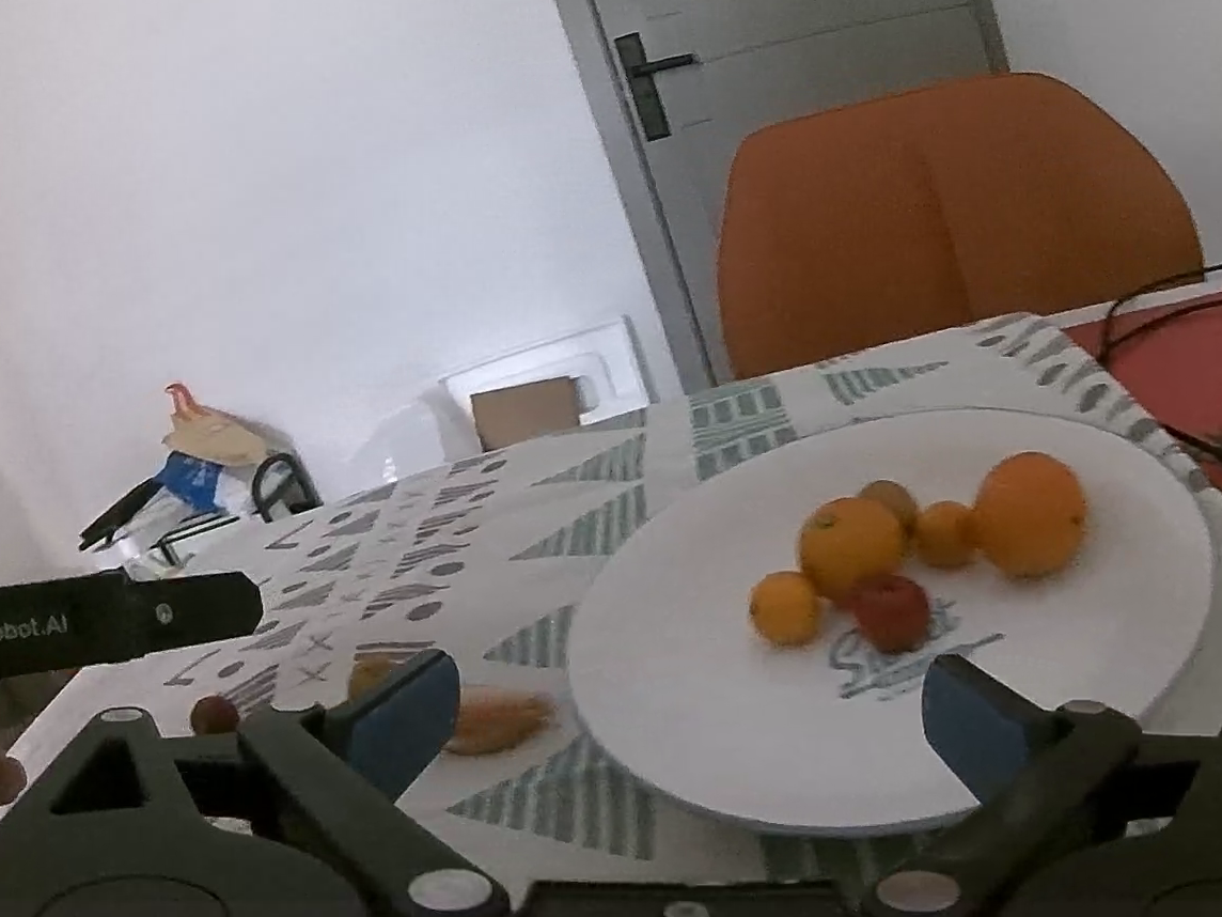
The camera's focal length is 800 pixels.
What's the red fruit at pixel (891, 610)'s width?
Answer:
2.3 cm
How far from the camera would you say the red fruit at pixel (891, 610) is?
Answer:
24.1 cm
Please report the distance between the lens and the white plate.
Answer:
22.3 cm
